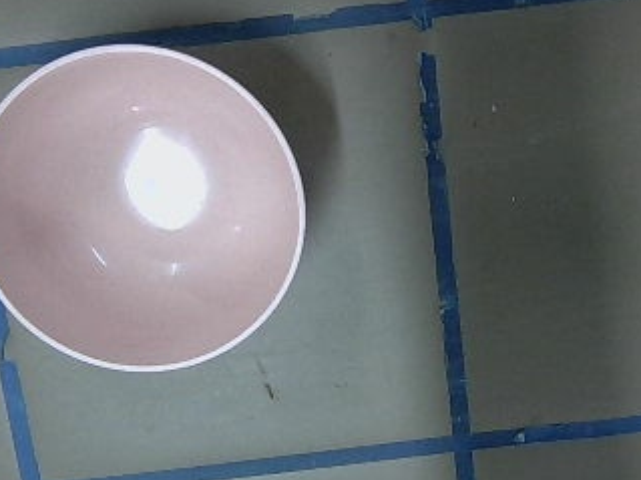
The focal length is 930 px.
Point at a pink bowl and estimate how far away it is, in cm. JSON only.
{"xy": [137, 199], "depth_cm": 47.2}
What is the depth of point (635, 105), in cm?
47.6
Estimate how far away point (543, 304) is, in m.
0.497
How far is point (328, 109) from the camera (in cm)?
47.3
